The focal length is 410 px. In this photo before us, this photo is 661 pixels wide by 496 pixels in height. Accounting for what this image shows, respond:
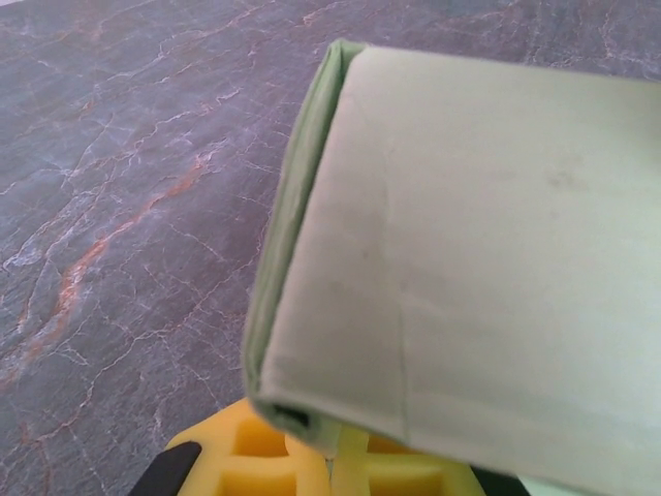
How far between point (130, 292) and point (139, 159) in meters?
0.074

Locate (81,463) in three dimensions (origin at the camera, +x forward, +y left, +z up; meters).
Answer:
(0.114, 0.070, -0.061)

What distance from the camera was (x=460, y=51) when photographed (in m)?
0.236

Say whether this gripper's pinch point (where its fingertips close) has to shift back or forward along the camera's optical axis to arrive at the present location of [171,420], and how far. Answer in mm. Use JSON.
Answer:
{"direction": "forward", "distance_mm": 27}

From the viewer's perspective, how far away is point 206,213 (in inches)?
6.63

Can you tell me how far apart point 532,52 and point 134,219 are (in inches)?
9.17

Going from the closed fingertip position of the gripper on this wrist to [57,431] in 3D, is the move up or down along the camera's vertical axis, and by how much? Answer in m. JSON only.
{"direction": "down", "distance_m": 0.020}

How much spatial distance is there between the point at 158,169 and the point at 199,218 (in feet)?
0.126

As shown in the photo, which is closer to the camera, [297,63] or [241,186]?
[241,186]

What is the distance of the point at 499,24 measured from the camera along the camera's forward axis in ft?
0.831

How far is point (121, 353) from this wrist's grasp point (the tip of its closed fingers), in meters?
0.079

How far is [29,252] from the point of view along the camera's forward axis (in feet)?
0.522

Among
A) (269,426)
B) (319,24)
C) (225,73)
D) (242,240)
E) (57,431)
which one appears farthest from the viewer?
(319,24)

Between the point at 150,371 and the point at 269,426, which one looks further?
the point at 150,371

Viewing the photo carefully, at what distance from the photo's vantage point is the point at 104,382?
0.420 feet

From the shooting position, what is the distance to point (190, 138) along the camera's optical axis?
0.647 feet

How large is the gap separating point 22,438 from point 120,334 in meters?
0.038

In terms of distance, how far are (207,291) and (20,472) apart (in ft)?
0.237

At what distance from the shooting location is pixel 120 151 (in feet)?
0.635

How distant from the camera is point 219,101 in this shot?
214 mm

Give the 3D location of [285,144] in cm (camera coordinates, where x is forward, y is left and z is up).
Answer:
(19.2, 1.9, 5.0)

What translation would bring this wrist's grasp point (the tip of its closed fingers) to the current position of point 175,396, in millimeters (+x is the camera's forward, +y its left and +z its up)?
(31, 48, -11)

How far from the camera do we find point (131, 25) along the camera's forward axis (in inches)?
10.58

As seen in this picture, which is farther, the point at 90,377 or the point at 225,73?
the point at 225,73

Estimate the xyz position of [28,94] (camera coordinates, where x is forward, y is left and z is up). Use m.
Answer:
(0.224, 0.166, 0.086)

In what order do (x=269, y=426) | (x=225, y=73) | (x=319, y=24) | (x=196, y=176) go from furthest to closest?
1. (x=319, y=24)
2. (x=225, y=73)
3. (x=196, y=176)
4. (x=269, y=426)

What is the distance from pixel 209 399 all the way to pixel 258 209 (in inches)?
3.04
